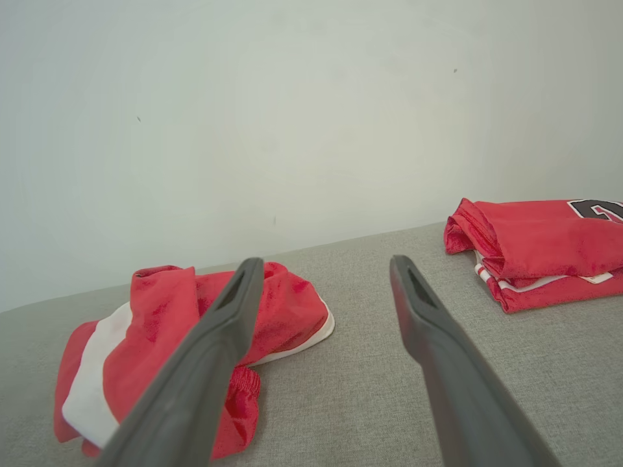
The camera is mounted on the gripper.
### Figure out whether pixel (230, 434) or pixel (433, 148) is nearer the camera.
Pixel (230, 434) is closest.

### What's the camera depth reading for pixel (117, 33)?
Roughly 57 centimeters.

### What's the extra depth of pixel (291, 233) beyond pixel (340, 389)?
45 centimeters farther.

